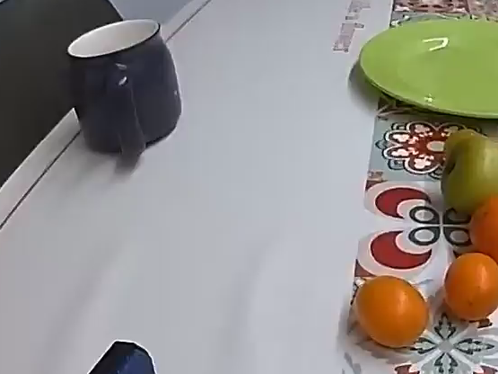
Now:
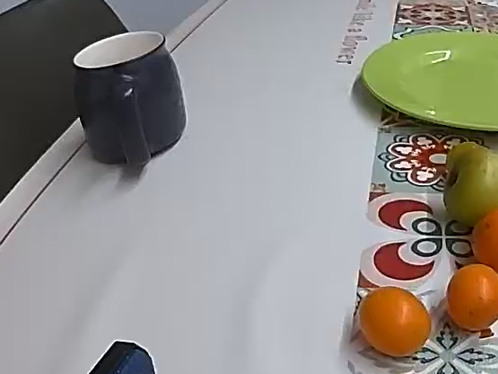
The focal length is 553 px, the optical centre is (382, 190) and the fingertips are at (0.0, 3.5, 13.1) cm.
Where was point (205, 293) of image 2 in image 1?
[200, 283]
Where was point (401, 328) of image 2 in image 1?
[399, 318]
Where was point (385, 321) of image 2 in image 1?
[382, 310]
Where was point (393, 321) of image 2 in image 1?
[390, 310]
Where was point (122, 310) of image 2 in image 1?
[119, 302]
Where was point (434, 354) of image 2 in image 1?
[432, 344]
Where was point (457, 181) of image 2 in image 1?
[455, 169]
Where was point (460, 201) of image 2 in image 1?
[458, 189]
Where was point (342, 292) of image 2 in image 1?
[338, 281]
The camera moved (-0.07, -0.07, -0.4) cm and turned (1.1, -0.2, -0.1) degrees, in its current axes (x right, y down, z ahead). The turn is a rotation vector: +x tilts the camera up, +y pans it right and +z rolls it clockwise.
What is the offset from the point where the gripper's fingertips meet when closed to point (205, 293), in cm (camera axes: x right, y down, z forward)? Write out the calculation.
Match in image 1: (200, 283)
Lens distortion: small
Corrected for the turn = (200, 283) rotated by (-1.1, 0.2, 0.1) degrees = (201, 294)
Parallax in x = 201 - 205 = -4 px, too small to triangulate
Depth by eye ≈ 29.6 cm
Right of the camera ≈ -9.9 cm
Down from the camera ≈ 5.8 cm
From the fingertips = (right, down, depth) - fingertips = (-9.9, 5.8, 29.6) - (0.0, 3.5, 13.1) = (-9.9, 2.3, 16.5) cm
Would closing now pinch that exact spot? no
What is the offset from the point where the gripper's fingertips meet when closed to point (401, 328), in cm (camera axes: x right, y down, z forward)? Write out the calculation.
Match in image 1: (399, 318)
Lens distortion: small
Corrected for the turn = (399, 318) rotated by (-1.1, 0.2, 0.1) degrees = (401, 329)
Parallax in y = 329 - 328 = 1 px, too small to triangulate
Depth by eye ≈ 25.0 cm
Right of the camera ≈ 0.9 cm
Down from the camera ≈ 6.4 cm
From the fingertips = (right, down, depth) - fingertips = (0.9, 6.4, 25.0) - (0.0, 3.5, 13.1) = (0.9, 2.9, 11.9) cm
Would closing now pinch that exact spot? no
